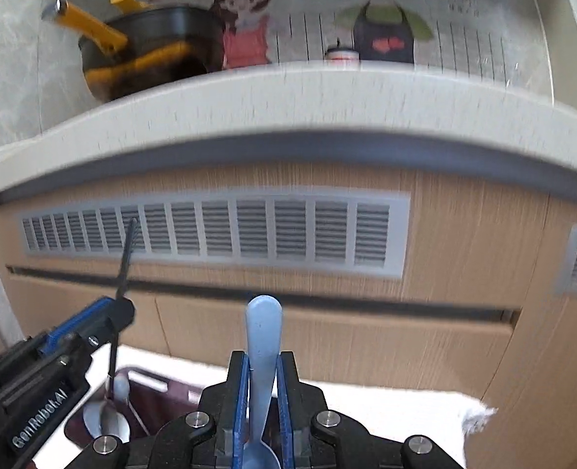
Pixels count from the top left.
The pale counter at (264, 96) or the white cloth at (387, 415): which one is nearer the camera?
It's the pale counter.
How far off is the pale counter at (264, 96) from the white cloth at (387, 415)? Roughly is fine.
Best guess: 34 centimetres.
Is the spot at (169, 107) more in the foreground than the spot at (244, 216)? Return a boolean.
True
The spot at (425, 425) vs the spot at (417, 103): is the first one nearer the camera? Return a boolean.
False
